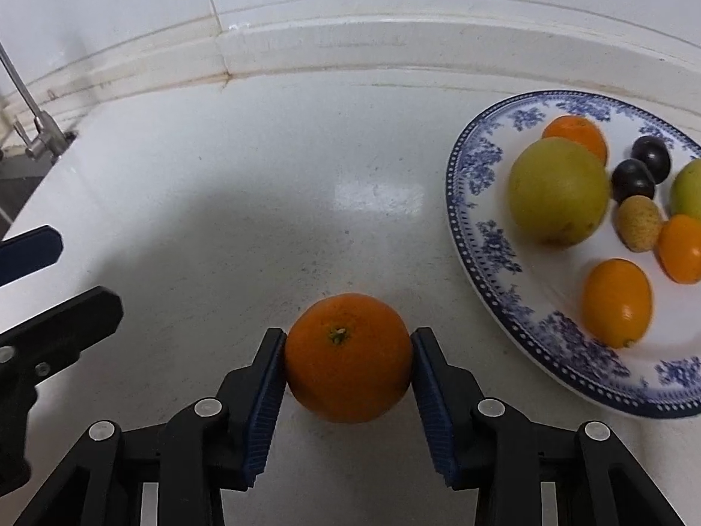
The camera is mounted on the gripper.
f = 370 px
Would the horizontal pixel coordinate of the centre be smaller than that of the plate at (488,240)? Answer: yes
After a top-bottom mirror of this image, would the part of the plate at (488,240) sit in the left or right half? Answer: right
